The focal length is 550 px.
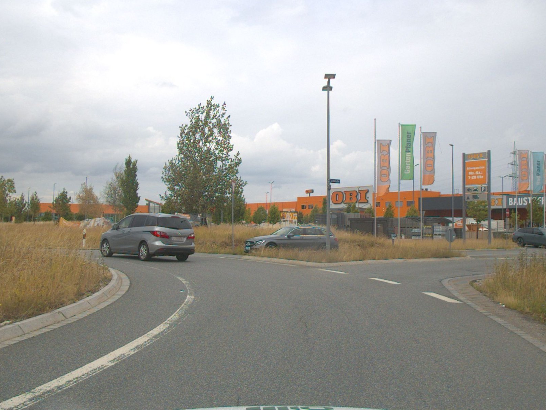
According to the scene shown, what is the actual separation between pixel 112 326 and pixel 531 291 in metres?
7.98

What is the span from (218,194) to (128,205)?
1005cm

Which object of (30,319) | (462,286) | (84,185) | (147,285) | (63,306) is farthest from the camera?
(84,185)

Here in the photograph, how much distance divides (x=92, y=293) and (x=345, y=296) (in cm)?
477

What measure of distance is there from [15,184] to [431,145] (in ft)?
149

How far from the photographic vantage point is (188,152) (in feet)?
148

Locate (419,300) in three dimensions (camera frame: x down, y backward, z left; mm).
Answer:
(1722, -10531, -2781)

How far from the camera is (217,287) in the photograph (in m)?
11.9

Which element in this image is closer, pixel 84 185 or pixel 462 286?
pixel 462 286

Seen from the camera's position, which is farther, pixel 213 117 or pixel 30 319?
pixel 213 117

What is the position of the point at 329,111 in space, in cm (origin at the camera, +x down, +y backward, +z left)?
(-370, -2283, -232)

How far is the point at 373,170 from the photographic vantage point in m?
44.2

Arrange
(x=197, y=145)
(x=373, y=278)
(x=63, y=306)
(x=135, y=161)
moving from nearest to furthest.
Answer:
(x=63, y=306) → (x=373, y=278) → (x=197, y=145) → (x=135, y=161)

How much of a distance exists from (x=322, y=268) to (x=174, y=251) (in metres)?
4.94

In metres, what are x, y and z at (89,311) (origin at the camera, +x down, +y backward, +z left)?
(1.55, -8.37, 2.80)

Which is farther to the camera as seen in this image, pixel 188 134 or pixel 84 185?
pixel 84 185

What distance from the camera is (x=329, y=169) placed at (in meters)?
22.7

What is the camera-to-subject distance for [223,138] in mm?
44561

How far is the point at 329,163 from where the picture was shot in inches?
894

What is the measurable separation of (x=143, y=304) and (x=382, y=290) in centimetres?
518

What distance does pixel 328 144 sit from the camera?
22.7 meters

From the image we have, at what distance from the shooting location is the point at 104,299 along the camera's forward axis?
941 cm

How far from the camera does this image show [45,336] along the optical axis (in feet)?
22.2
